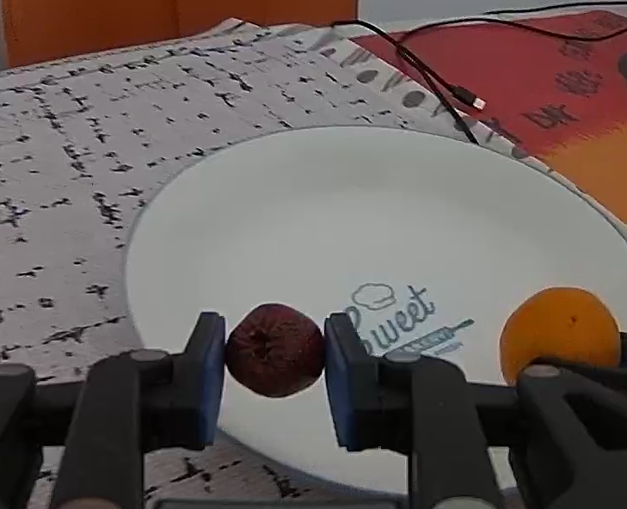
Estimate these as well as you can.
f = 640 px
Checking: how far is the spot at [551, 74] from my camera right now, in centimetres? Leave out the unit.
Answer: 53.7
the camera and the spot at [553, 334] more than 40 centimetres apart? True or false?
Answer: False
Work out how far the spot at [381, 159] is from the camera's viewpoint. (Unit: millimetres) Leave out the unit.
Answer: 314
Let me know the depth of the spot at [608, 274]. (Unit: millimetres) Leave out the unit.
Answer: 254
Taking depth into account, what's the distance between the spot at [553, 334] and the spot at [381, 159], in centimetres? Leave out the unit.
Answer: 15.8
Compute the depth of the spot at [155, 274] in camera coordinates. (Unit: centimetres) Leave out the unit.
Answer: 22.9
